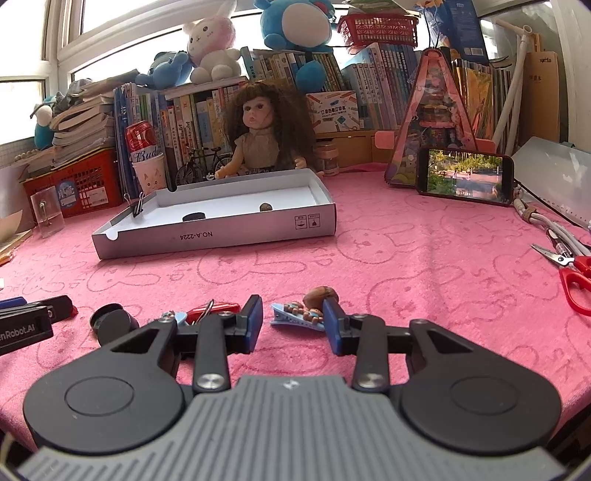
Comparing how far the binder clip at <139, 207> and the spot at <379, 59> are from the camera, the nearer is the binder clip at <139, 207>.
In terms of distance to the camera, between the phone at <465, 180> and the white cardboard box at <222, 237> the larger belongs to the phone.
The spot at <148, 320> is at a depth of 188 mm.
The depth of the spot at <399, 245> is 264 mm.
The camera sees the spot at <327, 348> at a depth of 155 mm.
